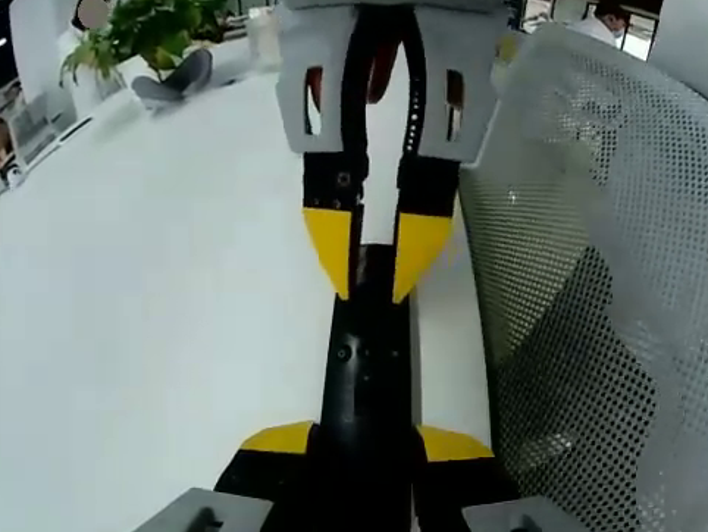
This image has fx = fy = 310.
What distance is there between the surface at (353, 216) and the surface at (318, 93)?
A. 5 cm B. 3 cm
A
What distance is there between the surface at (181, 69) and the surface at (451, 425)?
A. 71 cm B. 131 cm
A
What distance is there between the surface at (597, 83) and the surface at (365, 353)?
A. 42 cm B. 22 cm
B
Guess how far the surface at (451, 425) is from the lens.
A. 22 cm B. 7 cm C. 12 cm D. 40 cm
C
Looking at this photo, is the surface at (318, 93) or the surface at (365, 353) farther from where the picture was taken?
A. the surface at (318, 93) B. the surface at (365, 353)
B
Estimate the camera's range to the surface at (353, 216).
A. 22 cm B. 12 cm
B
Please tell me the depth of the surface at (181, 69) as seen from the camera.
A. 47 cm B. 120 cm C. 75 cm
A
